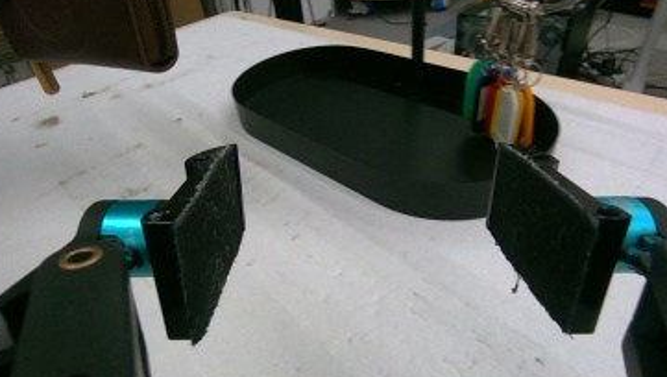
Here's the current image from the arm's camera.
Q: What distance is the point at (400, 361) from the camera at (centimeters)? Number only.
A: 18.5
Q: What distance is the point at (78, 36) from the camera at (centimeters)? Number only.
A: 20.1
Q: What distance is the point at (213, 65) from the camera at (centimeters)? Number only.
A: 51.9
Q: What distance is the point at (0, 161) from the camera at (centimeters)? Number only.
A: 37.7
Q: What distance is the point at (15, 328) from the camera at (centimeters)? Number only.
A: 6.6
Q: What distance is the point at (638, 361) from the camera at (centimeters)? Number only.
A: 7.0
